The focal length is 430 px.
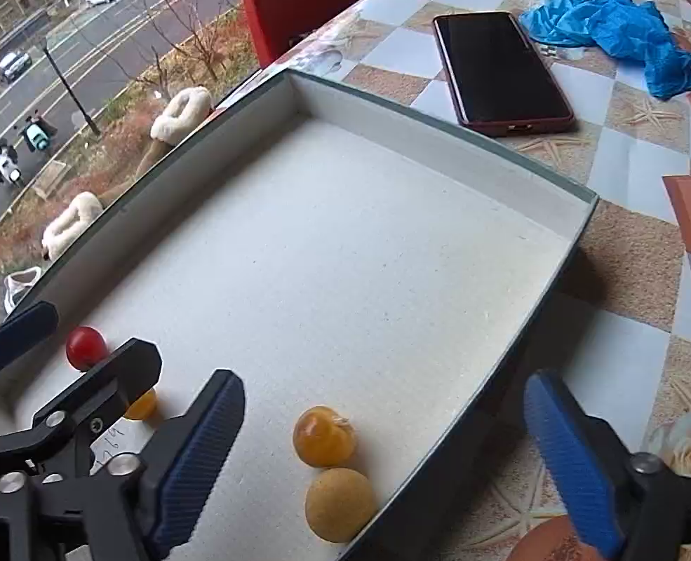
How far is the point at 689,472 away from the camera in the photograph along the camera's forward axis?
0.399 feet

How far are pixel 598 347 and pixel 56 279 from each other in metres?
0.282

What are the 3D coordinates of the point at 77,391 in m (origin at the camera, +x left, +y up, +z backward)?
(0.086, -0.036, -0.116)

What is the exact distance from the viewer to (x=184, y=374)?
0.192 metres

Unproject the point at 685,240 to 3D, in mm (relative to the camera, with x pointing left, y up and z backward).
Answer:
(-177, 20, -174)

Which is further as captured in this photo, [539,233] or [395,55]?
[395,55]

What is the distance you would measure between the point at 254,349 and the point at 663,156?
0.260 metres

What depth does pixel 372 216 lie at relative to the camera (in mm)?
220

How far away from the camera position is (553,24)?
282 millimetres

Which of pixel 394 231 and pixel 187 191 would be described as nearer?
pixel 394 231

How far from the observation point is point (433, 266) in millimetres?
198

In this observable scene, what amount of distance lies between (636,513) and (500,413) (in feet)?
0.335

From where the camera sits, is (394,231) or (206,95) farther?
(206,95)

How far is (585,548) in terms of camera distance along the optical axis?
0.122m

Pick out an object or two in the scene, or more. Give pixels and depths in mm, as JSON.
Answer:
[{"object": "tan round fruit", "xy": [341, 503], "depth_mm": 132}, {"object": "white shallow box", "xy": [324, 219], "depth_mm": 226}, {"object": "orange tomato", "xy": [324, 437], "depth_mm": 147}, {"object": "dark phone", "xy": [500, 70], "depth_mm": 262}]

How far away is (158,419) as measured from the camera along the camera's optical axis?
0.596 feet

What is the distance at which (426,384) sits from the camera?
0.557 ft

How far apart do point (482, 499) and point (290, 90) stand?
26.2 cm
